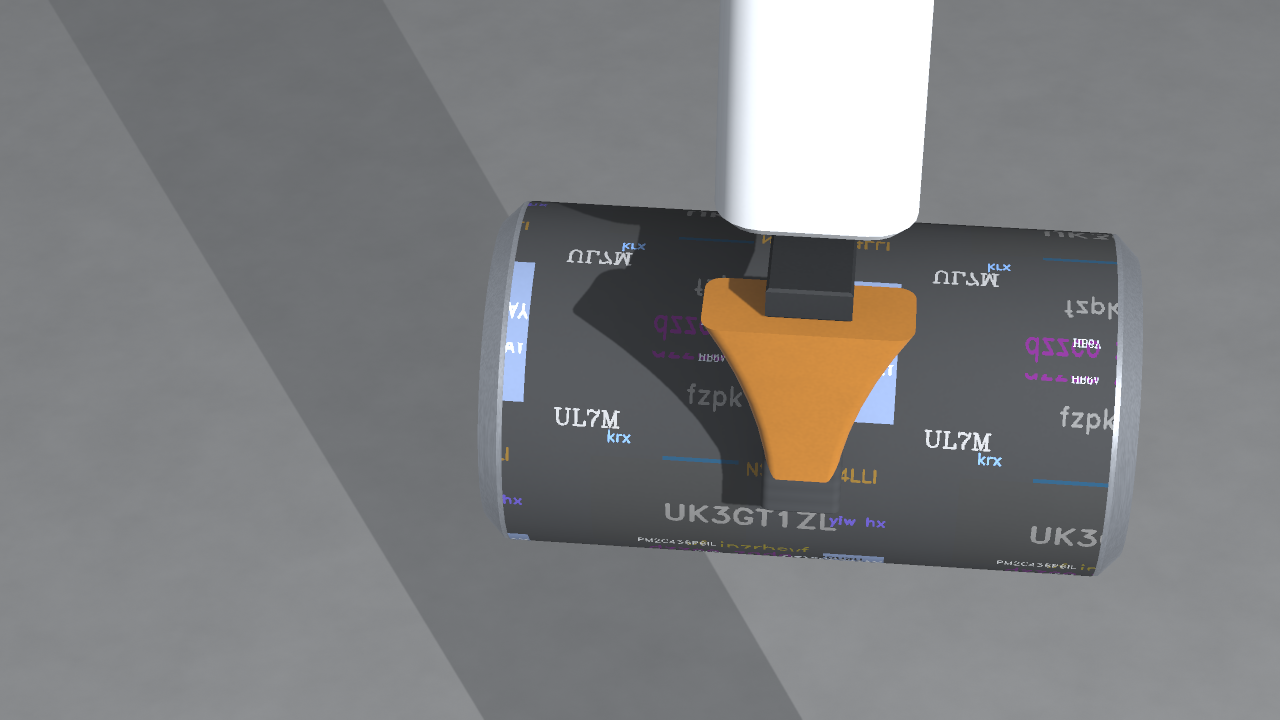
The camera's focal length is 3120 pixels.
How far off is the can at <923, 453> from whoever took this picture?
0.57 m
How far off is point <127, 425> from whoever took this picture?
2.55 m
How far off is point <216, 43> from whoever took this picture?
3.08 m
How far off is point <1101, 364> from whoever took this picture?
0.57 m
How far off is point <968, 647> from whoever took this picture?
2.27 m
